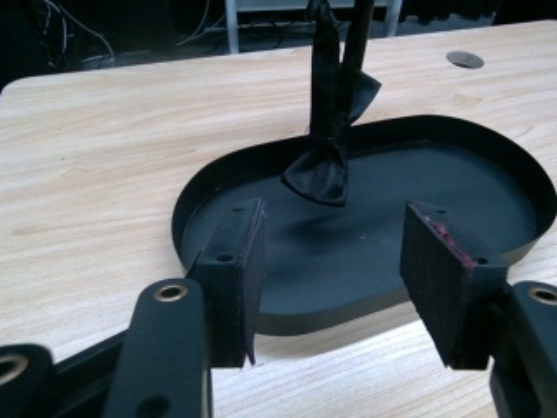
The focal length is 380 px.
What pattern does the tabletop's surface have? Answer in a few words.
Light wood grain
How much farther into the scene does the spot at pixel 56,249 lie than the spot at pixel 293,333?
1.8 in
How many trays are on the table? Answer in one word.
One
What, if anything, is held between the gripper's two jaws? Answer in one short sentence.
Nothing is held between the gripper's jaws.
